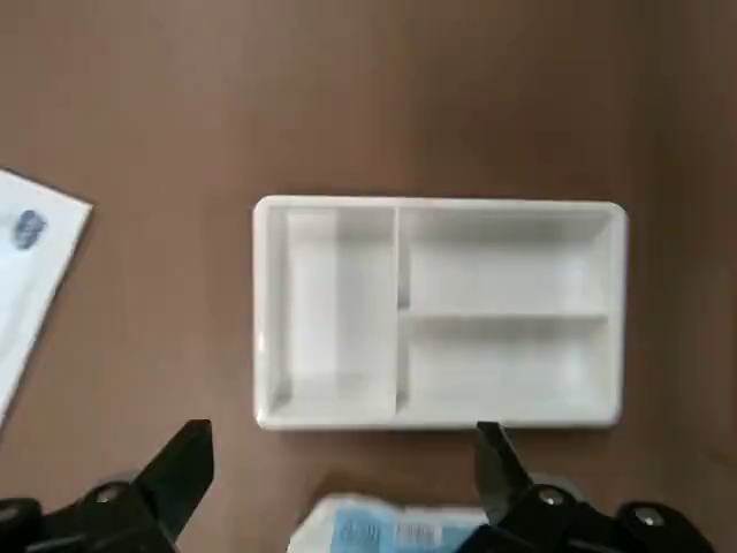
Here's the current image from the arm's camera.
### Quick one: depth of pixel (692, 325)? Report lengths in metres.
0.326

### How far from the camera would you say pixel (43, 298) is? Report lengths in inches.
11.6

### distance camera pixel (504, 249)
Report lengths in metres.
0.314

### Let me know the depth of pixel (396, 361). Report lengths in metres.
0.310

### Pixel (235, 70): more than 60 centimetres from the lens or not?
No

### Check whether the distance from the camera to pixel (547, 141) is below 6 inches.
No

